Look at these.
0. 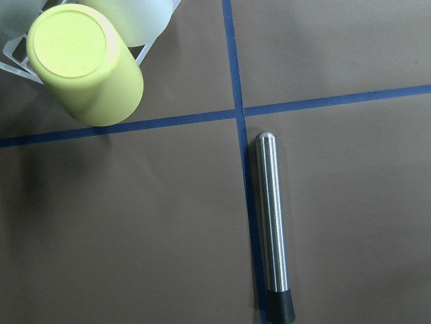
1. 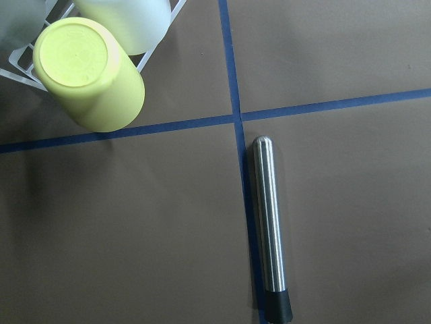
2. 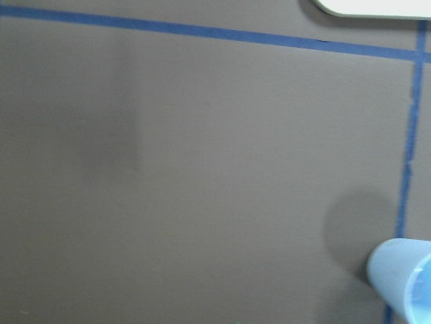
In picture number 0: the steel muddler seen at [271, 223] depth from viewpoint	13.5 inches
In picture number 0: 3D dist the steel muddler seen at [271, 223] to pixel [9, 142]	12.1 inches
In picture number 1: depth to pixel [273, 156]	13.9 inches
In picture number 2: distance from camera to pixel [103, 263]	12.9 inches
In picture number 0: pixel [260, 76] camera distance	13.8 inches
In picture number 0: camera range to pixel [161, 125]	13.9 inches
